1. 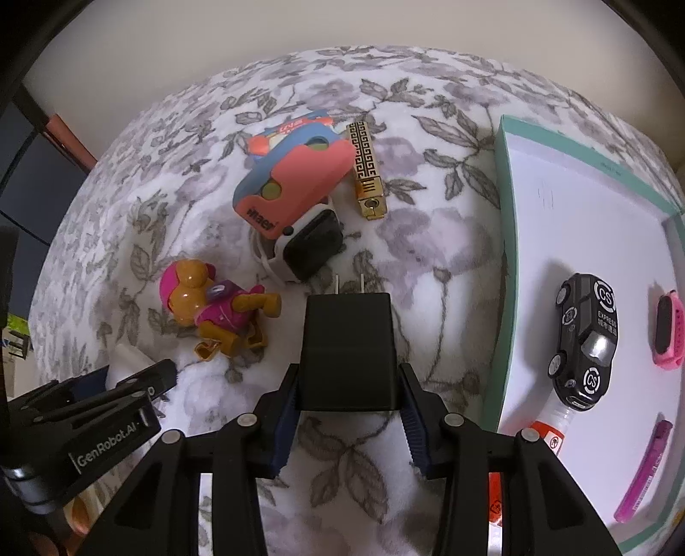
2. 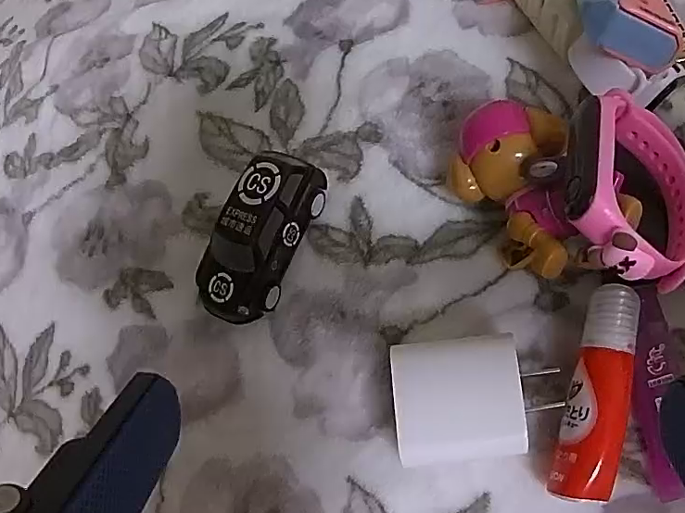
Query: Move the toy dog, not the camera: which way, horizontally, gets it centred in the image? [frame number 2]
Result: Left
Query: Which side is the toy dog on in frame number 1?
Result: Left
